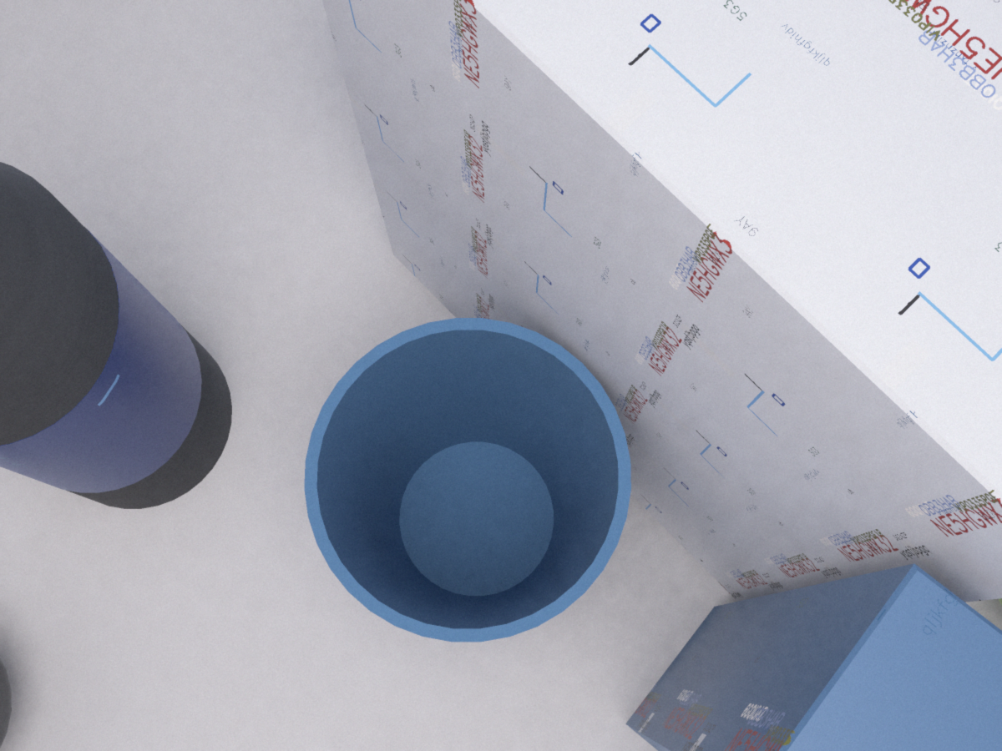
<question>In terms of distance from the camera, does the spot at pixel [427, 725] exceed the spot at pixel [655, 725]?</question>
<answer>yes</answer>
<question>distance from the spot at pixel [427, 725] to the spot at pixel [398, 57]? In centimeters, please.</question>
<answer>21.3 cm</answer>
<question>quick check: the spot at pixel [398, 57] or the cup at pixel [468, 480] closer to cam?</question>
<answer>the spot at pixel [398, 57]</answer>
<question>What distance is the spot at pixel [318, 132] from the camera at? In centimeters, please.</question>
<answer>40.3 cm</answer>
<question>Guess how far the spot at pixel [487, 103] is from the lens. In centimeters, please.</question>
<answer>20.6 cm</answer>
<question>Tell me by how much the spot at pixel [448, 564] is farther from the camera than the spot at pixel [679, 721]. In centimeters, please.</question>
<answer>8.8 cm</answer>
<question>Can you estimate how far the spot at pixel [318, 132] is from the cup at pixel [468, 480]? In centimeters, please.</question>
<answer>13.1 cm</answer>
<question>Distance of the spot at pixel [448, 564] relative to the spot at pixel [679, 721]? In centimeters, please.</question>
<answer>10.8 cm</answer>
